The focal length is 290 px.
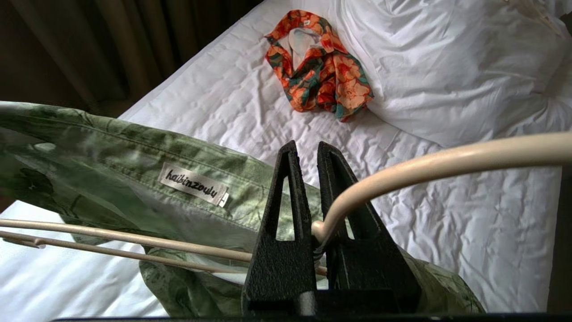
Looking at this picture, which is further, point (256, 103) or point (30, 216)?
point (256, 103)

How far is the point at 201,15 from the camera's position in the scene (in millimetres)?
1600

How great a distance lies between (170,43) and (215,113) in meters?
0.938

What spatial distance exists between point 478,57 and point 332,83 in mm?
366

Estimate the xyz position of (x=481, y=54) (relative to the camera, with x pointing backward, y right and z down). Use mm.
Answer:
(-700, 479, -266)

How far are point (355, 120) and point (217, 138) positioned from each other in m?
0.413

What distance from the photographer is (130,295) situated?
22.64 inches

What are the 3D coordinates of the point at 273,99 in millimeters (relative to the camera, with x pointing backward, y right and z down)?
(-882, -43, -191)

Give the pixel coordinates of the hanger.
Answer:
(424, 165)

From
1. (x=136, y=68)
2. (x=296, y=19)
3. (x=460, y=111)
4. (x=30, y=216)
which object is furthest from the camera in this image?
(x=136, y=68)

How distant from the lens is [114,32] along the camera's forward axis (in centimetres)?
124.5

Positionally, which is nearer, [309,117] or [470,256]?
[470,256]

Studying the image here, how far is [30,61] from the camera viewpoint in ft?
4.165

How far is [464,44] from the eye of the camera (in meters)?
0.698

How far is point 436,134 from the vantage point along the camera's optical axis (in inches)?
32.27

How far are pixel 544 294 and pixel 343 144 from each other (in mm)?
597

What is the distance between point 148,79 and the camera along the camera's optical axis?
4.721 feet

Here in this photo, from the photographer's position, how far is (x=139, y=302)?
0.571 m
